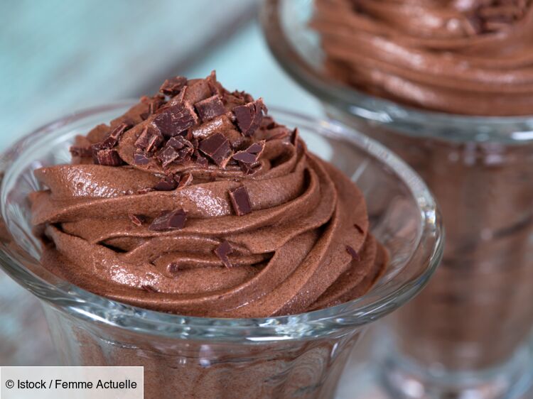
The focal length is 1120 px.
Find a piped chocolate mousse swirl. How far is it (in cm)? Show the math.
Position in the image: (206, 212)
Edges: (35, 175), (385, 252)
Size in pixels = sqrt((385 - 35)^2 + (252 - 175)^2) = 358 px
True size: about 7.5 cm
Distance from the camera = focal length * true size / size in pixels = 1120 * 7.5 / 358 = 23.5 cm
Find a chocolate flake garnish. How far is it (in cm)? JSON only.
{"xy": [175, 120], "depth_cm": 23.6}
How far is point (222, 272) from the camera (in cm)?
22.9
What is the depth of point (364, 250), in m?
0.250
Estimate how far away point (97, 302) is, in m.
0.218
